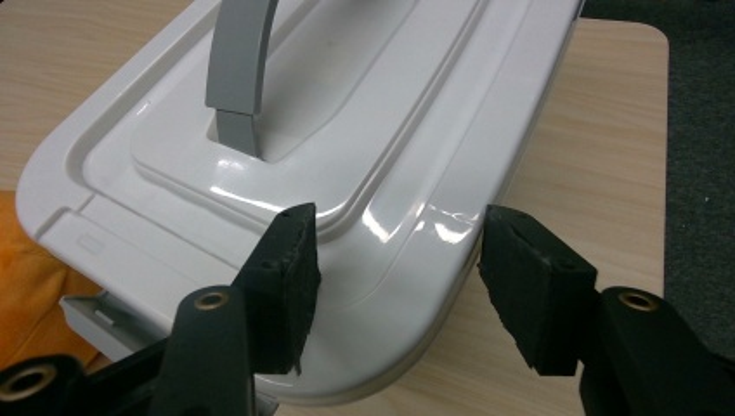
* **farther of pixel (262,316) and pixel (227,68):** pixel (227,68)
* **distance camera to pixel (158,167) (cm):** 16.7
* **pixel (129,215) range from camera (cm):** 14.8
* **pixel (125,198) depth (cm):** 16.3
* **estimated 3D distance, pixel (472,231) to pixel (129,215) (cm):** 13.1
